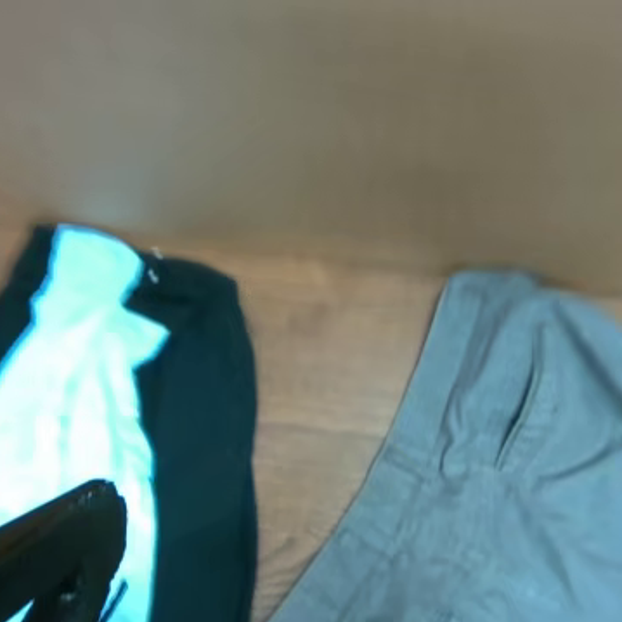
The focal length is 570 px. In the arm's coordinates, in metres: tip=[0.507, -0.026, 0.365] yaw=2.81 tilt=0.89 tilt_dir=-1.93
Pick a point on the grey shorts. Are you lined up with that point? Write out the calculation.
Grey shorts: at (557, 430)
Where the gripper would land if it went straight down: (371, 561)
Gap right in the image ≈ 0.158 m
Gap up in the image ≈ 0.107 m
Image right, in the arm's axes = (cos(yaw), sin(yaw)) = (cos(2.81), sin(2.81)) = (-0.946, 0.326)
Image up, in the arm's axes = (-sin(yaw), cos(yaw)) = (-0.326, -0.946)
Move = gap right × image right + gap up × image up = 0.158 × (-0.946, 0.326) + 0.107 × (-0.326, -0.946) = (-0.184, -0.050) m
New position = tip + move = (0.507, -0.026) + (-0.184, -0.050) = (0.323, -0.076) m
Distance to move = √((-0.184)² + (-0.050)²) = 0.191 m
Lined up (within 0.02 m)? 0.191 ≥ 0.02, so no
